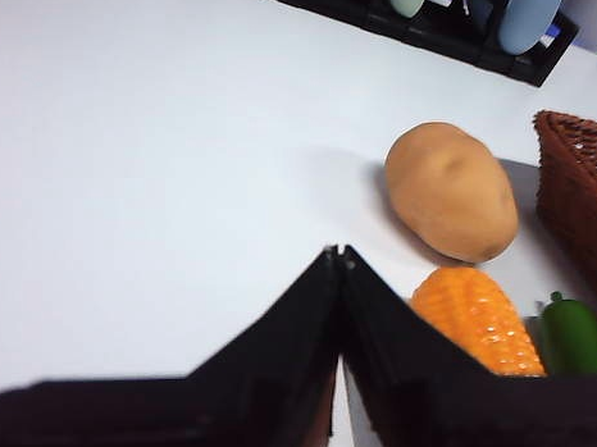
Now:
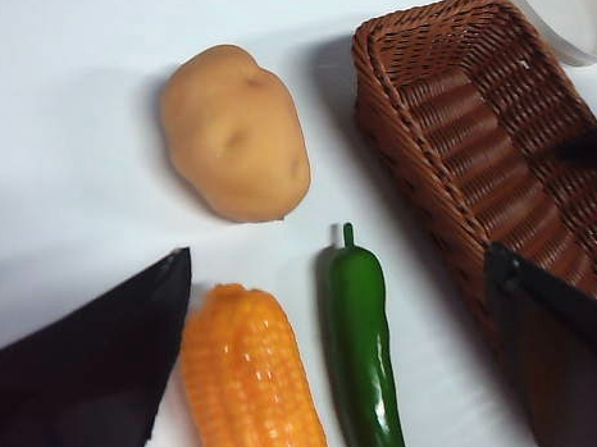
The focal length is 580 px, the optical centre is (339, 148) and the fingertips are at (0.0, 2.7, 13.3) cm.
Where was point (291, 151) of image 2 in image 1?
[499, 187]
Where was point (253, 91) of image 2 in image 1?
[464, 141]
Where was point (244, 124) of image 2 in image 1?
[460, 155]
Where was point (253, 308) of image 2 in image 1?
[477, 272]
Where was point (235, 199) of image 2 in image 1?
[451, 216]
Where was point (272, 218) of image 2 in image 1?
[482, 247]
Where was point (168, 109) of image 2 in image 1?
[392, 161]
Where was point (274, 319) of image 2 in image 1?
[499, 291]
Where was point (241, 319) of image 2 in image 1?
[468, 276]
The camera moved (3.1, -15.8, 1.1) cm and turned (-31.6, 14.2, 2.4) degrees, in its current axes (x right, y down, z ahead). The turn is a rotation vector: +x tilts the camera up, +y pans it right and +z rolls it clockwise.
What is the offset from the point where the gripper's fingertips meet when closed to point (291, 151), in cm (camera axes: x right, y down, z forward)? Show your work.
In image 1: (499, 187)
Lens distortion: small
Without the rotation = (499, 187) rotated by (31.6, -14.2, -2.4) degrees = (353, -158)
Parallax in y = -158 - 151 = -309 px
Pixels from centre = -158 - 148 = -306 px
Depth = (focal length × move down - pixels from centre × move ahead) / parallax = (580 × (-15.8) - (-306) × 1.1) / (-309) = (-9164 - (-336.6)) / (-309) = -8827.4 / (-309) = 28.6 cm
Right of the camera = (x - centre x) × depth / focal length = (291 - 339) × 28.6 / 580 = -2.4 cm
Down from the camera = (y - centre y) × depth / focal length = (151 - 148) × 28.6 / 580 = 0.1 cm
Offset = (right, down, depth) - fingertips = (-2.4, 0.1, 28.6) - (0.0, 2.7, 13.3) = (-2.4, -2.6, 15.3) cm
Would closing now pinch that exact spot? no
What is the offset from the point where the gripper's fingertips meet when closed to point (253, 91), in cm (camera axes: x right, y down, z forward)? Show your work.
In image 1: (464, 141)
Lens distortion: small
Without the rotation = (464, 141) rotated by (31.6, -14.2, -2.4) degrees = (316, -219)
Parallax in y = -219 - 91 = -310 px
Pixels from centre = -219 - 148 = -367 px
Depth = (focal length × move down - pixels from centre × move ahead) / parallax = (580 × (-15.8) - (-367) × 1.1) / (-310) = (-9164 - (-403.7)) / (-310) = -8760.3 / (-310) = 28.3 cm
Right of the camera = (x - centre x) × depth / focal length = (253 - 339) × 28.3 / 580 = -4.2 cm
Down from the camera = (y - centre y) × depth / focal length = (91 - 148) × 28.3 / 580 = -2.8 cm
Offset = (right, down, depth) - fingertips = (-4.2, -2.8, 28.3) - (0.0, 2.7, 13.3) = (-4.2, -5.5, 15.0) cm
Would closing now pinch that exact spot? no
